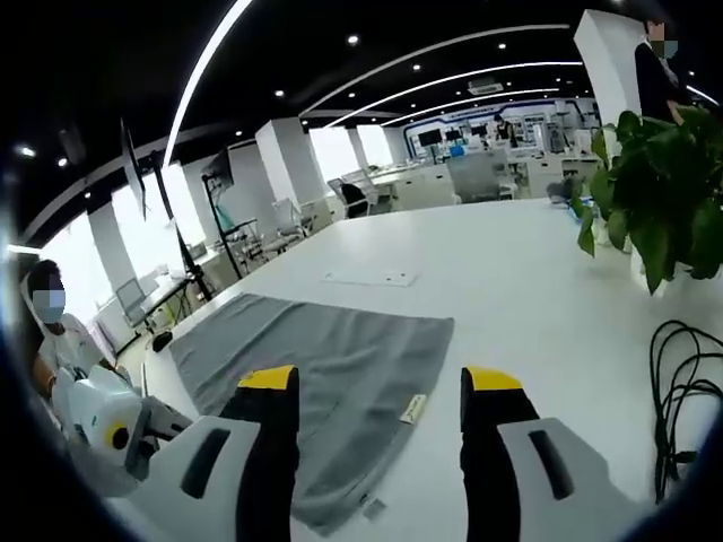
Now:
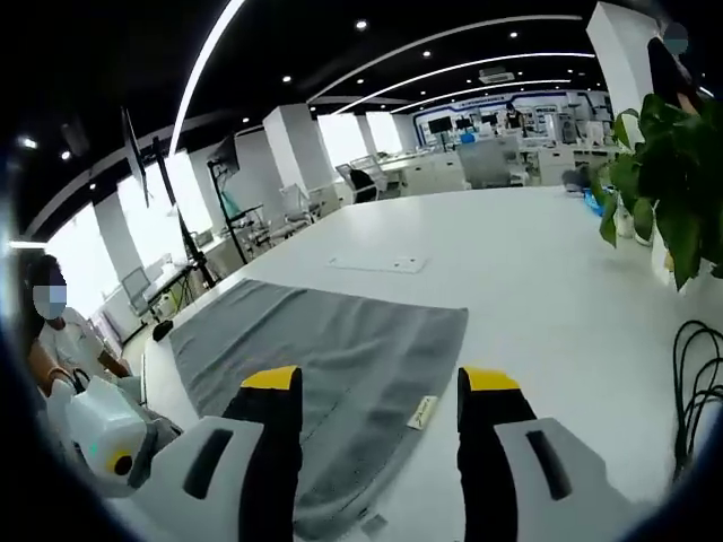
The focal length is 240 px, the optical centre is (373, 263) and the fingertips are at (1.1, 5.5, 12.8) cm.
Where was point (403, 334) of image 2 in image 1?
[394, 343]
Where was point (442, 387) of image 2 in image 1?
[430, 387]
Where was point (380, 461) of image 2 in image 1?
[377, 452]
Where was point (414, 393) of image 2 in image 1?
[406, 392]
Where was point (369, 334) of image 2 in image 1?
[366, 342]
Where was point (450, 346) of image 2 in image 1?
[437, 351]
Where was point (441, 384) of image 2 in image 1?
[429, 384]
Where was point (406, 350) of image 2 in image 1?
[398, 356]
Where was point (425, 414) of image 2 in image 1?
[416, 411]
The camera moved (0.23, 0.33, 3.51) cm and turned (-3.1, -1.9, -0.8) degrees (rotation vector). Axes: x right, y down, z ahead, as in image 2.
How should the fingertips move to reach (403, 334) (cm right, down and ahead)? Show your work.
Match in image 1: (394, 343)
Lens distortion: small
Without the rotation = (394, 343) rotated by (3.1, 1.9, 0.8) degrees = (401, 329)
Parallax in y = 329 - 334 = -5 px, too small to triangulate
Depth ≈ 30.8 cm
Right of the camera ≈ 4.0 cm
Down from the camera ≈ 9.6 cm
From the fingertips = (right, down, depth) - fingertips = (4.0, 9.6, 30.8) - (1.1, 5.5, 12.8) = (2.9, 4.1, 18.0) cm
If I closed now, would that point be between the fingertips? no
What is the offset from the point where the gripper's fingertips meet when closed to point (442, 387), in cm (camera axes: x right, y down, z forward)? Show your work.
Match in image 1: (430, 387)
Lens distortion: large, but it mostly cancels out here
Without the rotation = (430, 387) rotated by (3.1, 1.9, 0.8) degrees = (435, 373)
Parallax in y = 373 - 387 = -14 px
Pixels from centre = 373 - 263 = 110 px
Depth = (focal length * move down - pixels from centre * move ahead) / parallax = (240 * 0.33 - 110 * 3.51) / (-14) = (79.2 - 386.1) / (-14) = -306.9 / (-14) = 21.9 cm
Right of the camera ≈ 7.2 cm
Down from the camera ≈ 13.1 cm
From the fingertips = (right, down, depth) - fingertips = (7.2, 13.1, 21.9) - (1.1, 5.5, 12.8) = (6.1, 7.6, 9.1) cm
If I closed now, would that point be between the fingertips? no
